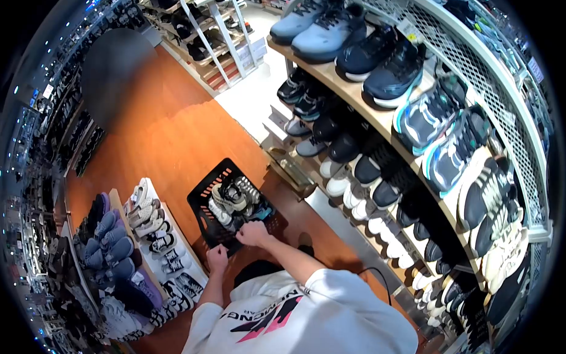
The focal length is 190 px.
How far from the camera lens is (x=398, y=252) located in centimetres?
75.4

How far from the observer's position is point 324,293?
31.2 centimetres

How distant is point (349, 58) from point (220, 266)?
679 millimetres

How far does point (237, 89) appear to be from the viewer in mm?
1555

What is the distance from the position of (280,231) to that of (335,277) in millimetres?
994

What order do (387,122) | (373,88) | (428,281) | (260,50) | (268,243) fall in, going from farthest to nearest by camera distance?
(260,50) > (428,281) > (268,243) > (387,122) > (373,88)

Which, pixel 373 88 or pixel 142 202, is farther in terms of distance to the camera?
pixel 142 202

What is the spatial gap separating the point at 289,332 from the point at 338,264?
1.091 meters

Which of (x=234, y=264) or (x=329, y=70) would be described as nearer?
(x=329, y=70)

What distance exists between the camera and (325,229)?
1252 millimetres

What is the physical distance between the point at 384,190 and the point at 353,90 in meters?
0.347

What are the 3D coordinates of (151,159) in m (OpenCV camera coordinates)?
(-1.274, -0.175, 1.494)

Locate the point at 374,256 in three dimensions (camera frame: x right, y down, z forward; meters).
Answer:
(0.661, 0.569, 1.142)

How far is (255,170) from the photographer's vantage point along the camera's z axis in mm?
1379

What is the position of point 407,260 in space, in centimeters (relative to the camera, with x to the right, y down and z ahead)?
(64.8, 43.0, 73.8)

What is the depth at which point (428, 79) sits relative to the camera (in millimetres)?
368

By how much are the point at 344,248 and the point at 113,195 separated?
1570 mm

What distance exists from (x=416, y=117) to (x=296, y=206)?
1.117 m

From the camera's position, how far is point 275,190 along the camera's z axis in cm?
140.0

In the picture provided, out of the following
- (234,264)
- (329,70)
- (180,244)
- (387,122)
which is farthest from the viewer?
(234,264)

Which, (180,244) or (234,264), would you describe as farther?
(234,264)

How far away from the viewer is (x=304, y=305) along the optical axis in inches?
11.00

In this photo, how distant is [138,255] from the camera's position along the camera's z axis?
69.2 cm
